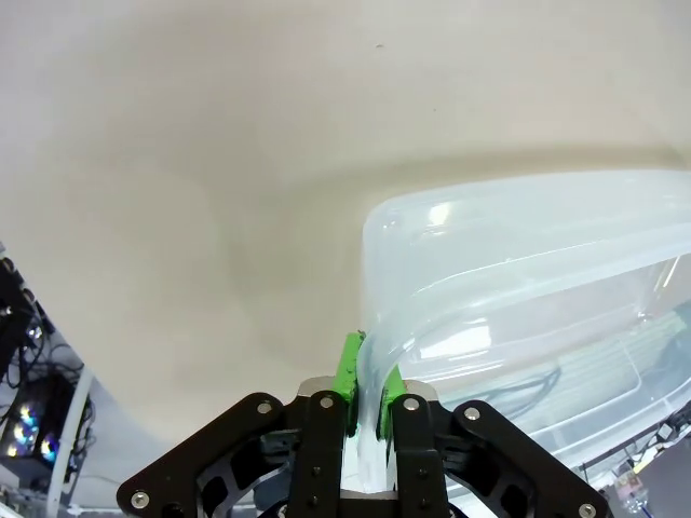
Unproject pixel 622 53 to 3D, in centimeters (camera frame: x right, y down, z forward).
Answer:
(15.8, -12.0, 15.9)

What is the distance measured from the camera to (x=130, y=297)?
0.682 feet

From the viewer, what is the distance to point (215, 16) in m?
0.13

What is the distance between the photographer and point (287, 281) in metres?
0.22

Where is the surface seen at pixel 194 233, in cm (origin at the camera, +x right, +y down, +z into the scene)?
(-7.8, -1.6, 19.2)

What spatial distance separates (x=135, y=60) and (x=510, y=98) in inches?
6.97

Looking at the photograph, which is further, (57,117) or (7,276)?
(7,276)

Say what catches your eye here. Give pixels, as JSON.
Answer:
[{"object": "tub", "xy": [518, 281]}]

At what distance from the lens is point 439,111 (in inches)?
6.80

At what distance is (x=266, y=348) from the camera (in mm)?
246

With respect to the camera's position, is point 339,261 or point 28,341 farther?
point 28,341

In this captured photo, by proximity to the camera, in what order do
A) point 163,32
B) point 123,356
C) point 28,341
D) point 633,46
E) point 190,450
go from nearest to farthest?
1. point 190,450
2. point 163,32
3. point 633,46
4. point 123,356
5. point 28,341

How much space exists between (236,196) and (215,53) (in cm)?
7.0

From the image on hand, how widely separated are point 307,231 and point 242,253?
0.120 feet

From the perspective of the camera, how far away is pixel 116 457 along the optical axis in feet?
5.45

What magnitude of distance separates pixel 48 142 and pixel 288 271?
14.8 cm

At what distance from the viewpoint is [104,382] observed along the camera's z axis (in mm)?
249

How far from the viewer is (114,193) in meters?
0.17
